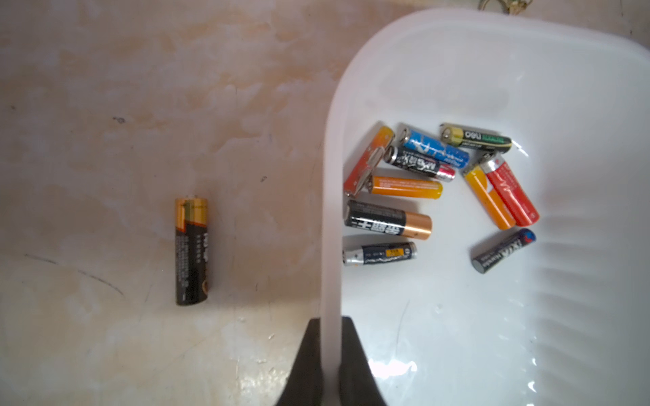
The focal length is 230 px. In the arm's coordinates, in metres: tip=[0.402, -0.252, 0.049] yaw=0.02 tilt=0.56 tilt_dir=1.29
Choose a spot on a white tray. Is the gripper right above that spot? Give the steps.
White tray: at (531, 333)
Where the gripper would land: (316, 298)
Gap right in the image ~ 0.144 m
Gap up in the image ~ -0.029 m
Image right, in the arm's axes = (cos(yaw), sin(yaw)) = (cos(0.02), sin(0.02)) = (1.000, 0.020)
Image up, in the arm's axes = (-sin(yaw), cos(yaw)) = (-0.020, 1.000)
Move = gap right * image right + gap up * image up = 0.144 * (1.000, 0.020) + (-0.029) * (-0.020, 1.000) = (0.145, -0.026) m
Goal = tip + move = (0.402, -0.252) + (0.145, -0.026) = (0.547, -0.278) m
Length of the move = sqrt(0.145**2 + (-0.026)**2) = 0.147 m
Lined up (within 0.02 m)? 0.147 >= 0.02, so no
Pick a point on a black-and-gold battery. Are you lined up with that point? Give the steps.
Black-and-gold battery: at (190, 206)
Where the gripper would land: (316, 298)
Gap right in the image ~ -0.063 m
Gap up in the image ~ 0.049 m
Image right, in the arm's axes = (cos(yaw), sin(yaw)) = (cos(0.02), sin(0.02)) = (1.000, 0.020)
Image up, in the arm's axes = (-sin(yaw), cos(yaw)) = (-0.020, 1.000)
Move = gap right * image right + gap up * image up = -0.063 * (1.000, 0.020) + 0.049 * (-0.020, 1.000) = (-0.064, 0.048) m
Goal = tip + move = (0.402, -0.252) + (-0.064, 0.048) = (0.338, -0.204) m
Length of the move = sqrt((-0.064)**2 + 0.048**2) = 0.080 m
Lined up (within 0.02 m)? 0.080 >= 0.02, so no
